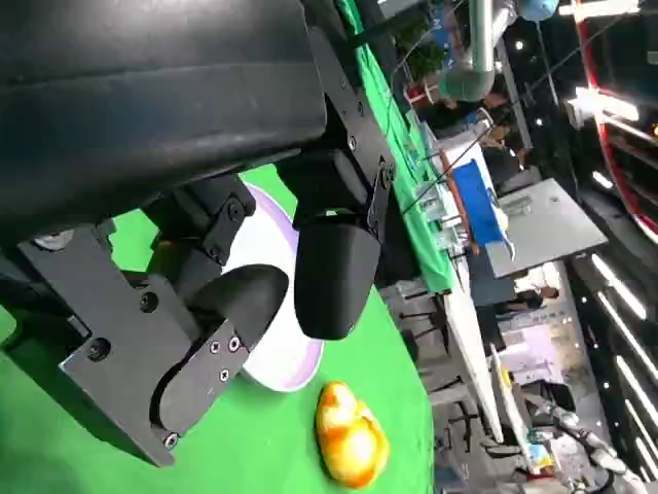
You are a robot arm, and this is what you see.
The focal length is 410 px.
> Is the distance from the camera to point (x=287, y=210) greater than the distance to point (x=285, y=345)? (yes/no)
yes
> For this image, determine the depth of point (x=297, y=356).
15.7 inches
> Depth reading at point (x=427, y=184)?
42.2 inches
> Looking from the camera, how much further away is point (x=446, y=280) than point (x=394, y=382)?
15.9 inches
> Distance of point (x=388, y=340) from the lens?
28.2 inches
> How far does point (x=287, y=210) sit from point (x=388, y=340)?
12.9 inches
